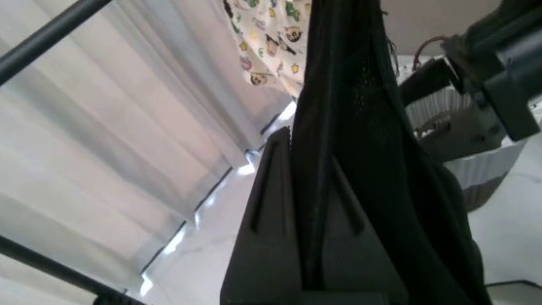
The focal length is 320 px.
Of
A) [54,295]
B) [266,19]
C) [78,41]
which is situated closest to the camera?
[266,19]

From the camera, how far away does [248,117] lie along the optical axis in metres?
1.665

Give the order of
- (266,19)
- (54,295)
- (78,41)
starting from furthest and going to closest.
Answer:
(54,295)
(78,41)
(266,19)

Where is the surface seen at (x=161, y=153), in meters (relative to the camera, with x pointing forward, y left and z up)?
(1.353, 0.472, -0.003)

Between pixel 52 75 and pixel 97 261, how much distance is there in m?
0.789

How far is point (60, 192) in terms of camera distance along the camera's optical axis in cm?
110.1

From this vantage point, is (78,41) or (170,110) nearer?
(78,41)

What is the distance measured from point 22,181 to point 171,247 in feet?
2.458

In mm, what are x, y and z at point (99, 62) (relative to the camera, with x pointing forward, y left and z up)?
(1037, 572, 300)

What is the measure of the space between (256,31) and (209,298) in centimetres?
110.0

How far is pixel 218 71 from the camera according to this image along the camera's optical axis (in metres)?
1.416

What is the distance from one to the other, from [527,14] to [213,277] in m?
1.409

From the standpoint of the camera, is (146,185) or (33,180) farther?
(146,185)

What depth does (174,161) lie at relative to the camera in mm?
1425

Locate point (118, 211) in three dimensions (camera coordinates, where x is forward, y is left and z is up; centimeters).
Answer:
(130.3, 63.3, -24.6)

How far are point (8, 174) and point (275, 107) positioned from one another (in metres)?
1.238

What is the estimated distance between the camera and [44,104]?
3.172ft

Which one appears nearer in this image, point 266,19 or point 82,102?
point 266,19

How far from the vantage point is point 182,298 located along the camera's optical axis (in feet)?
4.548

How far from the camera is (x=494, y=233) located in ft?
3.338

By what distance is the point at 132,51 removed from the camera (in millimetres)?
1099

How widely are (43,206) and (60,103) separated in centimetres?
36.9

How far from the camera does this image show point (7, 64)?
42.0cm
